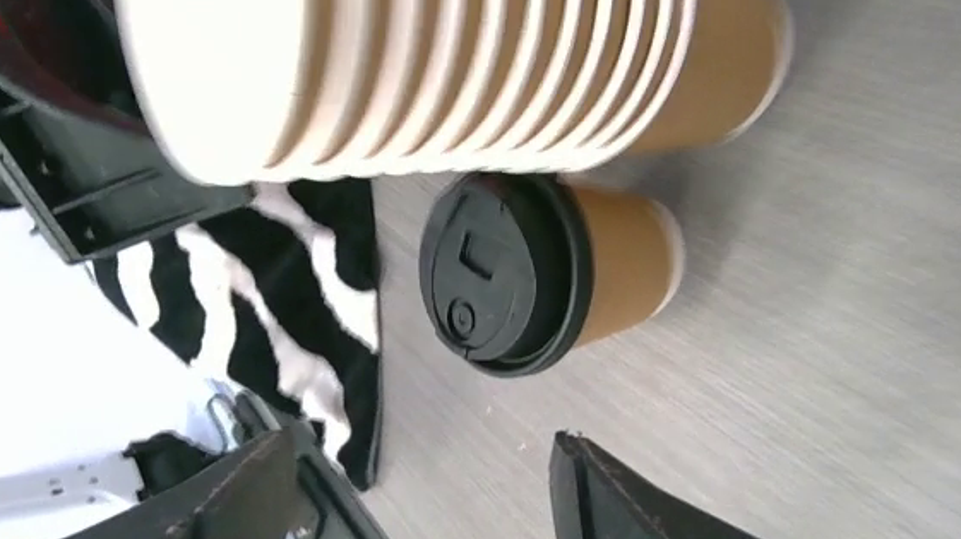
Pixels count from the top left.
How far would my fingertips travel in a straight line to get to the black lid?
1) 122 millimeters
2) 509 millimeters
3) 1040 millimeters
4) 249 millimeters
1
